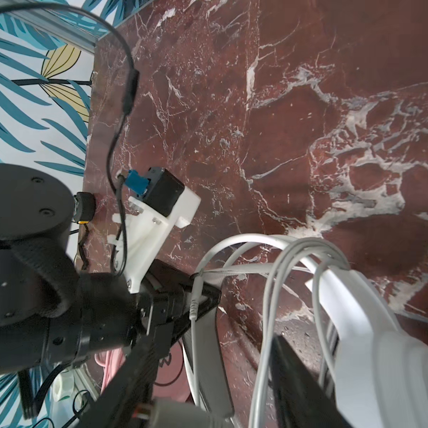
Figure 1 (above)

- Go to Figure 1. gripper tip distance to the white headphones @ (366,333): 8.3 cm
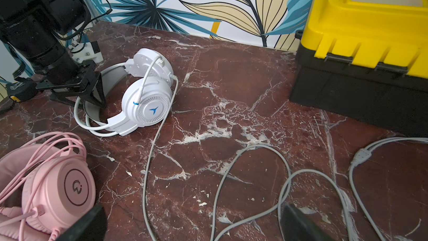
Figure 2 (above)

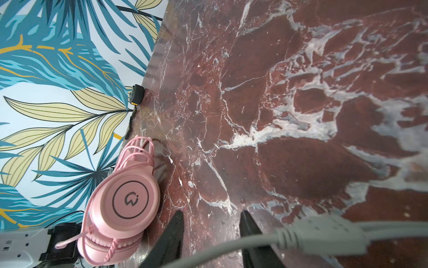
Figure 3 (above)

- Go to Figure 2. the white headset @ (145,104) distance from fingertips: 24.7 cm
